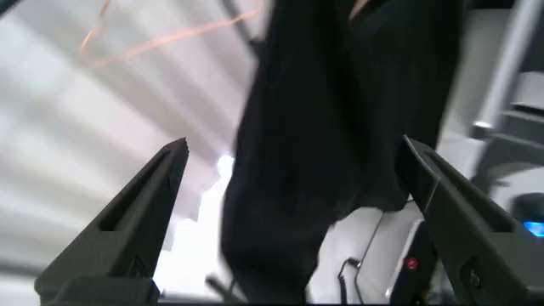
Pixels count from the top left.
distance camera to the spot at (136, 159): 43.1 inches
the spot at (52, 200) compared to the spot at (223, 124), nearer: the spot at (52, 200)
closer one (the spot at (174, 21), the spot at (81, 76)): the spot at (81, 76)
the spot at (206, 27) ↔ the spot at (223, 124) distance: 17.7 inches
